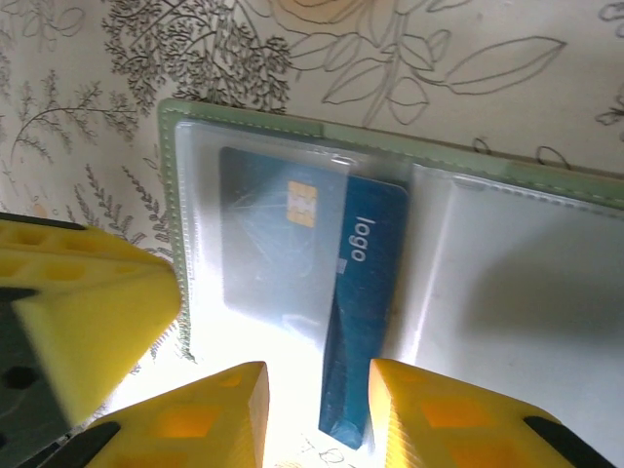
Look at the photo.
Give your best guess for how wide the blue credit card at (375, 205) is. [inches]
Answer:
0.6 inches
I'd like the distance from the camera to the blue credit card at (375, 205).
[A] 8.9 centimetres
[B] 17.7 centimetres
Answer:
A
